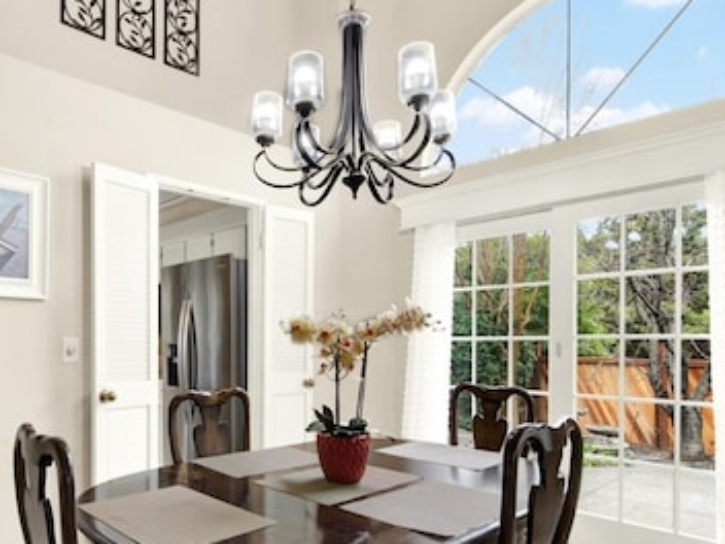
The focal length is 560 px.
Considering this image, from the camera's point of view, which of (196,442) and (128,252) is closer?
(196,442)

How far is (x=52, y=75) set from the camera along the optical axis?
2.63 metres

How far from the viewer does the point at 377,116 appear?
430cm

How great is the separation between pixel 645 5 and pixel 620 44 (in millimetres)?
199

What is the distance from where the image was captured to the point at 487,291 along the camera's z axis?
3711 mm

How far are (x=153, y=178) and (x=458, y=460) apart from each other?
2116 mm

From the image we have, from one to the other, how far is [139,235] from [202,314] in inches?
61.8

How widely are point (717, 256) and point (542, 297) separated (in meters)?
0.85

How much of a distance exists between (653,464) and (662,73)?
202 cm

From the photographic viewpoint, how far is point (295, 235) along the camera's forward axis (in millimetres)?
3874

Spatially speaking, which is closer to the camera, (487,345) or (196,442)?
(196,442)

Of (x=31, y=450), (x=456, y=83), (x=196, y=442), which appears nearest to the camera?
(x=31, y=450)

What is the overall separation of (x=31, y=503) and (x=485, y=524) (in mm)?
1111

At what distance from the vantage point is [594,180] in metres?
3.32

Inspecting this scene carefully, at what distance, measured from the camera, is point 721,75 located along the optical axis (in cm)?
321

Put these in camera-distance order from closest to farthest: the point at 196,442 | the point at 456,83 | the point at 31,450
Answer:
the point at 31,450
the point at 196,442
the point at 456,83

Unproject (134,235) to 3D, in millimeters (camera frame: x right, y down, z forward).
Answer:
(-1226, -191, 2840)

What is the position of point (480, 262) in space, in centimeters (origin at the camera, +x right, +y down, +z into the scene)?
(71, -3, 377)

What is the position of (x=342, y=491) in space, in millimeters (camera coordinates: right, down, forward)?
(-68, 693, 1694)

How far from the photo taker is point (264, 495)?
1.61m

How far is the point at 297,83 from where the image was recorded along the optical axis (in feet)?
6.92

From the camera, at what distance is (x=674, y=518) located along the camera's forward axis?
9.81ft
